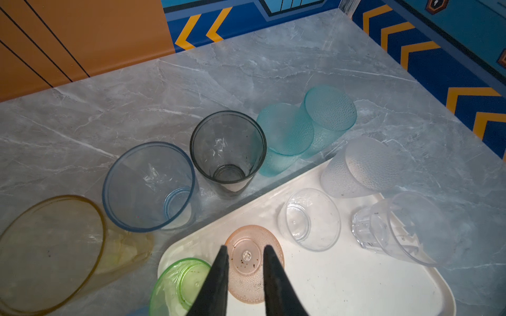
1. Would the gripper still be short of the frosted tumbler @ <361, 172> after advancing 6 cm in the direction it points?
Yes
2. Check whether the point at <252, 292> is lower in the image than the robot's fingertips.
Yes
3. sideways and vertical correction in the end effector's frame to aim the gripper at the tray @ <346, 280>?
Right 15.6 cm / down 19.6 cm
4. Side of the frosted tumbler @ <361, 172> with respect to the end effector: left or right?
Right
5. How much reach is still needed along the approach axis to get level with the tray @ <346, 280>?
9.9 cm
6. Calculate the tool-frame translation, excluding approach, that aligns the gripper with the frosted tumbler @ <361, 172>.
Right 15.6 cm / down 3.9 cm
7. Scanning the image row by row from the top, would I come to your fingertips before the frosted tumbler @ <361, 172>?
No
